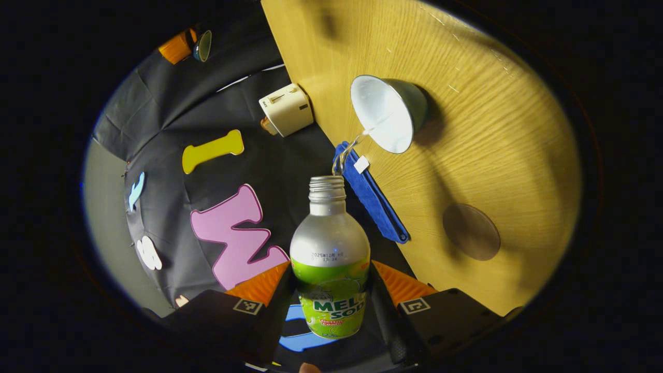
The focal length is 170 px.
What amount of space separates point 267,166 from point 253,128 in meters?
0.200

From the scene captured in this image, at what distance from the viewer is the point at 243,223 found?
465mm

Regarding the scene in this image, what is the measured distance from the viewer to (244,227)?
1.515ft

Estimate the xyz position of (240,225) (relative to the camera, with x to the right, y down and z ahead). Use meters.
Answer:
(-0.290, 0.130, 0.462)

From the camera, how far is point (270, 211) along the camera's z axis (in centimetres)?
49.0

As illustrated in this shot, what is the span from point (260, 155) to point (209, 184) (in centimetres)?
24.0

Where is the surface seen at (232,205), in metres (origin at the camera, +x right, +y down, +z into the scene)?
(-0.324, 0.060, 0.478)

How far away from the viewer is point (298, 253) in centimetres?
10.4

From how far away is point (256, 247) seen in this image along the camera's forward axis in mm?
443

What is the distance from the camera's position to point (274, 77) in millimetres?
462

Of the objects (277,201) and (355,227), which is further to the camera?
(277,201)

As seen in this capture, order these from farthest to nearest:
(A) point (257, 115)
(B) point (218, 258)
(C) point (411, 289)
(A) point (257, 115) → (B) point (218, 258) → (C) point (411, 289)

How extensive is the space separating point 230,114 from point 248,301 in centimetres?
71.0

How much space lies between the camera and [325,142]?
1.986 ft

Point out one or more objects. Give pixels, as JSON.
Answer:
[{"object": "teacup", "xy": [387, 113]}, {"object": "water bottle", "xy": [330, 259]}, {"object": "round brown coaster", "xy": [471, 231]}]

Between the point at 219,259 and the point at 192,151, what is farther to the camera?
the point at 192,151

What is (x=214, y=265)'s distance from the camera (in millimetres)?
411

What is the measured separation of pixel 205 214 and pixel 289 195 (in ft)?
1.088
